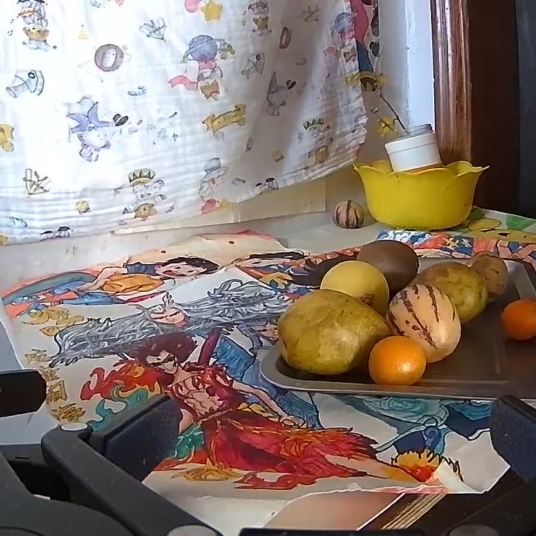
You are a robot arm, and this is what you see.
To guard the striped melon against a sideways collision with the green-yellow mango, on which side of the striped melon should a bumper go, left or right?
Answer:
left
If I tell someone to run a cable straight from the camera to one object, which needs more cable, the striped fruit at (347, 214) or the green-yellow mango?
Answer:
the striped fruit
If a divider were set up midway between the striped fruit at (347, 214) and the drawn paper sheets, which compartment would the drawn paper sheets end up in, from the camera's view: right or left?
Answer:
left
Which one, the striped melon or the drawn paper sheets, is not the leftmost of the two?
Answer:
the striped melon
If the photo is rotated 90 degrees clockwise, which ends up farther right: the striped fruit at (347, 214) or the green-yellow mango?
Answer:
the striped fruit
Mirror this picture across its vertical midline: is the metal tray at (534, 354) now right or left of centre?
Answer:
left
